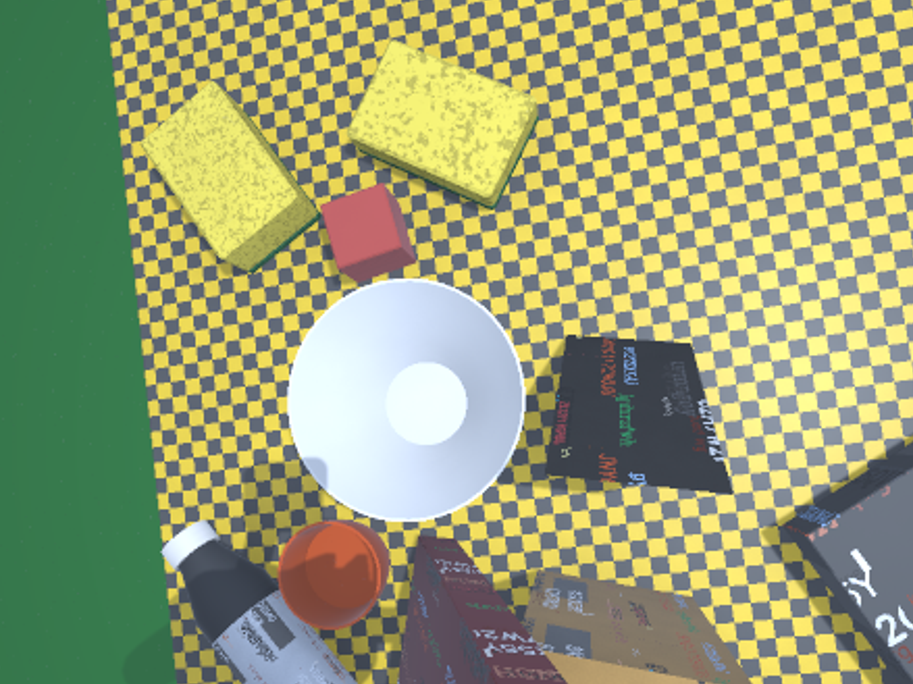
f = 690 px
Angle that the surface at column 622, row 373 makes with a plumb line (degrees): 28
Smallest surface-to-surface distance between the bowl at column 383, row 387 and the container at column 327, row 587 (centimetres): 2.5
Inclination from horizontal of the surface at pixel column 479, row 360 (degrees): 56
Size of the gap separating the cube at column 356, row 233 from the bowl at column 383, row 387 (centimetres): 2.9
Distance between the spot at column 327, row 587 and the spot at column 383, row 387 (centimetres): 12.3
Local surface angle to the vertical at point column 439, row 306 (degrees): 33
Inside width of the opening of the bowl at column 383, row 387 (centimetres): 12.2
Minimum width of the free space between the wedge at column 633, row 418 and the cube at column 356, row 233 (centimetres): 10.0
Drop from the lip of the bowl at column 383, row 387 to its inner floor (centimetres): 5.5
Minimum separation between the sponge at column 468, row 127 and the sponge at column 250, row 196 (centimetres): 4.2
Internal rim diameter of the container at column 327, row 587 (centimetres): 5.6
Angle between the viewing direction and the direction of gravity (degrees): 12
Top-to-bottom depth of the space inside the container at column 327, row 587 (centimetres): 2.9
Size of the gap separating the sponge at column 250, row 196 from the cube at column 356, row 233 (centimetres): 1.4
